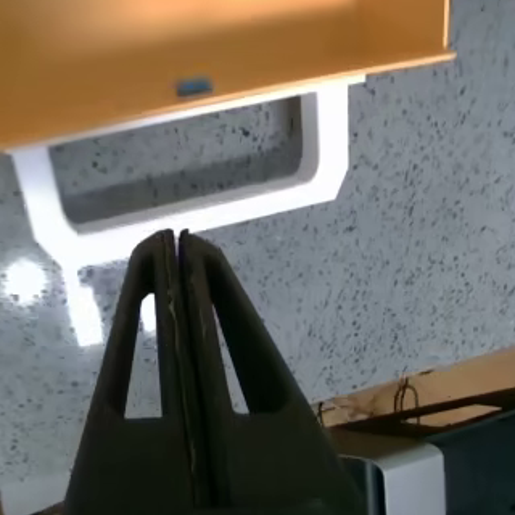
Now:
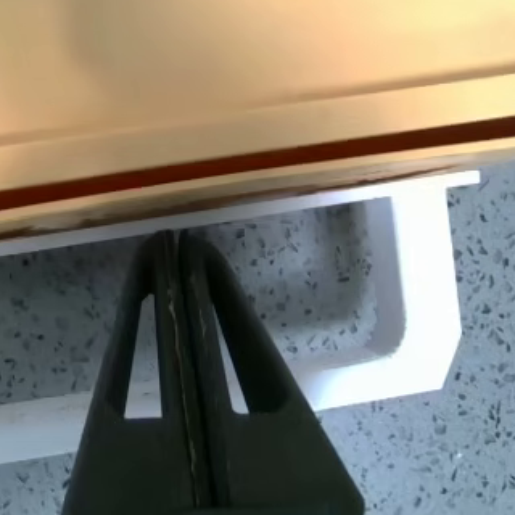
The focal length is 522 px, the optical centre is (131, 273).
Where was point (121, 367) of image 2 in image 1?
on the gripper
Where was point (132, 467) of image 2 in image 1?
on the gripper
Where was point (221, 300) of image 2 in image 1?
on the gripper
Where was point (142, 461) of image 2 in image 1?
on the gripper
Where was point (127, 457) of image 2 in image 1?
on the gripper
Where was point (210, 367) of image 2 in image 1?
on the gripper
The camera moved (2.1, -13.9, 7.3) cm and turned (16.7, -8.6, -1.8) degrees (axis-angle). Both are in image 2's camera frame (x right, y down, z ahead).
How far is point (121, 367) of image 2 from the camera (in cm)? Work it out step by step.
Match in image 1: it moves with the camera, so can't triangulate
Depth by eye ≈ 9.1 cm
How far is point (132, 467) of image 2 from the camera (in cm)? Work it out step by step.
Match in image 1: it moves with the camera, so can't triangulate
Depth by eye ≈ 7.1 cm
